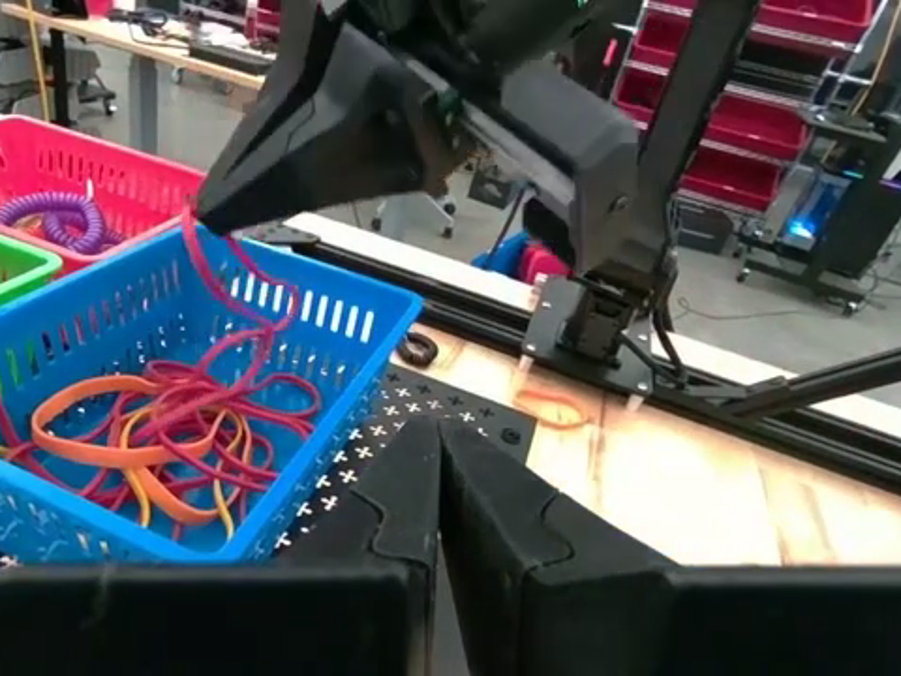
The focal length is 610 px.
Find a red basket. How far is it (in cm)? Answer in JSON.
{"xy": [729, 177], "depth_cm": 360.6}
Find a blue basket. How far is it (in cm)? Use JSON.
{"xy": [128, 312], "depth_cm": 24.1}
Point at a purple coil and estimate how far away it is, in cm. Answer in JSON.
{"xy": [66, 207], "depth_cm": 30.4}
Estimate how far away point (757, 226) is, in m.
3.528
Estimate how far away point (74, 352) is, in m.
0.218
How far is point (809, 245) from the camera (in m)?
3.417
